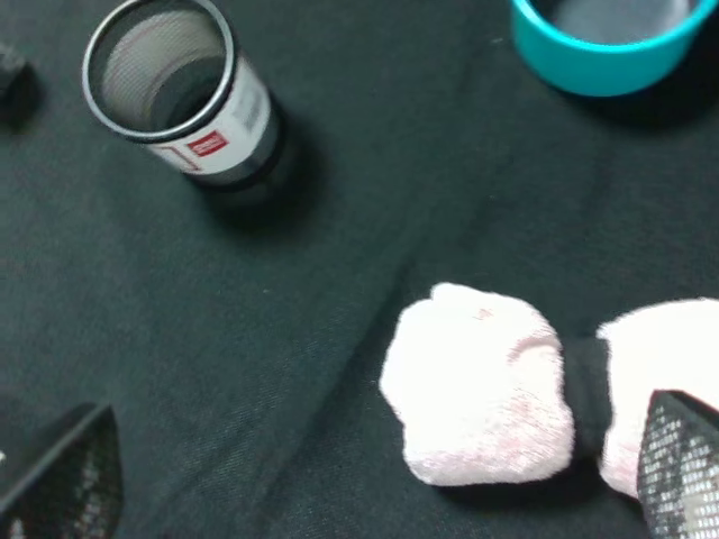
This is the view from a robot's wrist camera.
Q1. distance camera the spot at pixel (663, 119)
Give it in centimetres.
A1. 41.1

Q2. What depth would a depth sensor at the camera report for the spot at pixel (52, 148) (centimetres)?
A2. 48.4

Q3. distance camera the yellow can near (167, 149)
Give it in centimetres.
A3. Not in frame.

